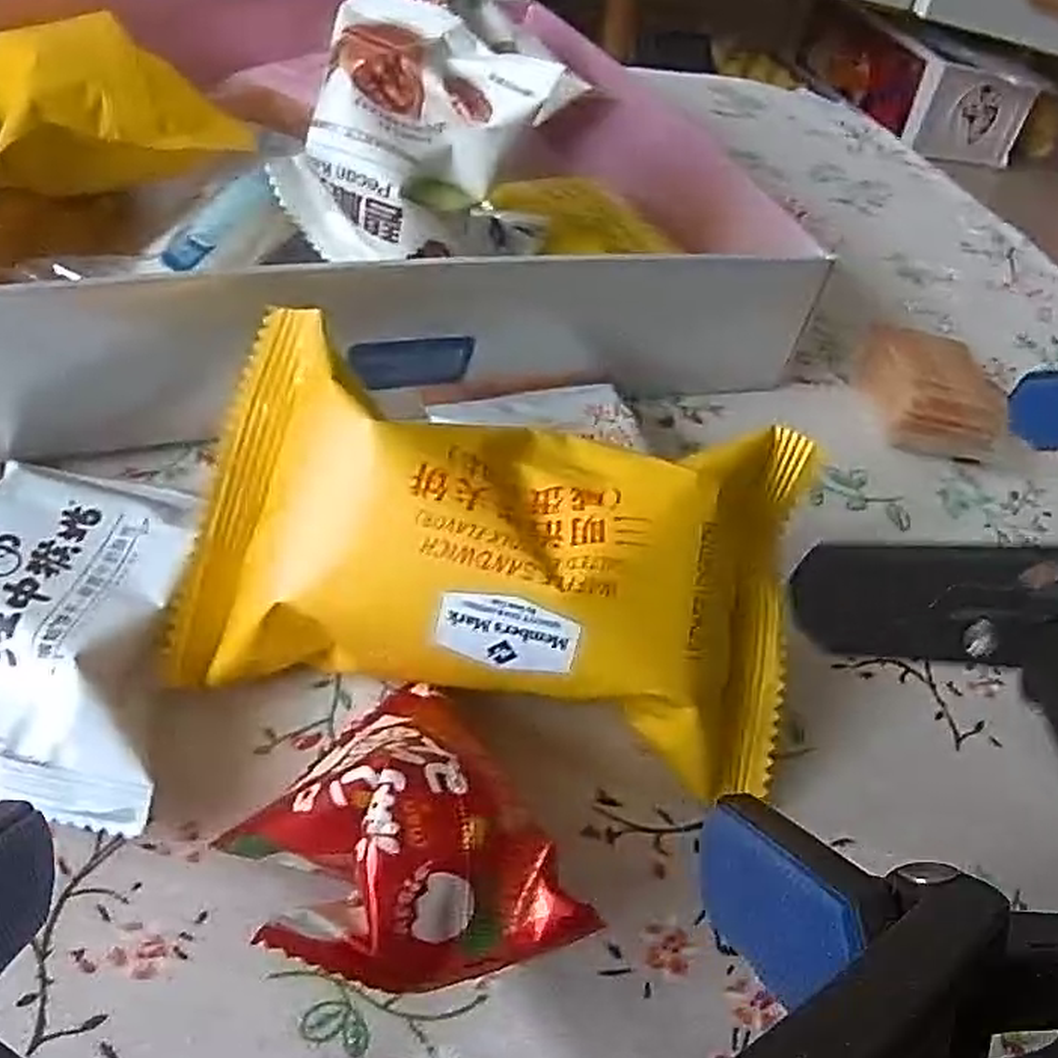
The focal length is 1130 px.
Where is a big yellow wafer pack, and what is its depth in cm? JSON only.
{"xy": [483, 562], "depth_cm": 18.7}
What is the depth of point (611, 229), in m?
0.31
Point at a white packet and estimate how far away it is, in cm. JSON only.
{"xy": [29, 651], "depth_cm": 19.4}
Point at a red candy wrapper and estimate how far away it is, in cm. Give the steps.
Pixel: (419, 847)
Endpoints: (289, 957), (513, 796)
Span in the image = √((513 - 289)² + (957 - 796)²) = 276 px
Physical span ≈ 4.1 cm
Distance from the camera = focal length · physical span / span in the image = 1130 · 4.1 / 276 = 16.8 cm
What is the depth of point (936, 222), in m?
0.45
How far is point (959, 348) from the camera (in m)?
0.32
